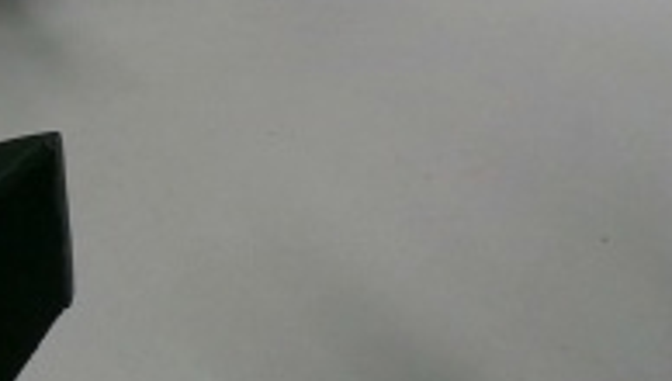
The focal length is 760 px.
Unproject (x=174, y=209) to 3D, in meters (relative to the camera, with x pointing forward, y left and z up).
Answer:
(0.242, 0.051, -0.005)

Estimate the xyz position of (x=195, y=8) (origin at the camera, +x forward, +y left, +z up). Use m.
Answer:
(0.303, 0.057, 0.074)

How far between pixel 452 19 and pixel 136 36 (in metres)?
0.131

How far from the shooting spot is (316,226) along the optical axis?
0.724ft

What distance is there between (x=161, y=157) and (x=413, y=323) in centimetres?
11.0

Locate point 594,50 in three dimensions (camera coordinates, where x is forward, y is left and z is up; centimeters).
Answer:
(22.8, -8.0, 4.3)

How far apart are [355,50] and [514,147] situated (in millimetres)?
72

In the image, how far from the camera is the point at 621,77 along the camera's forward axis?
0.219 m

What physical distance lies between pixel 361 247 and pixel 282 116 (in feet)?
0.203

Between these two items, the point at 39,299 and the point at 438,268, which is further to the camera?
the point at 438,268

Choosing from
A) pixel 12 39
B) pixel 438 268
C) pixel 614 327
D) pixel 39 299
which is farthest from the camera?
pixel 12 39

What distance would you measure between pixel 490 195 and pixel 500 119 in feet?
0.090

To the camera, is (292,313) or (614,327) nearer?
(614,327)

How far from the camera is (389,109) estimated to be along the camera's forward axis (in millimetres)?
239

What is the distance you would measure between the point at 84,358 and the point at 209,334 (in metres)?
0.038

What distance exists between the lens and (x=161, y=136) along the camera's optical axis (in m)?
0.263

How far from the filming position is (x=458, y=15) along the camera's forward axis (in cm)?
25.4

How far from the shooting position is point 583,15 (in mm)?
238

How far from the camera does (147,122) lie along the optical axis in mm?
270

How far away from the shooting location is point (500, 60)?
0.237 metres

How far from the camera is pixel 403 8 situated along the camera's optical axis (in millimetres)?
265

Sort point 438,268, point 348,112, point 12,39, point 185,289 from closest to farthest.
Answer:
point 438,268
point 185,289
point 348,112
point 12,39
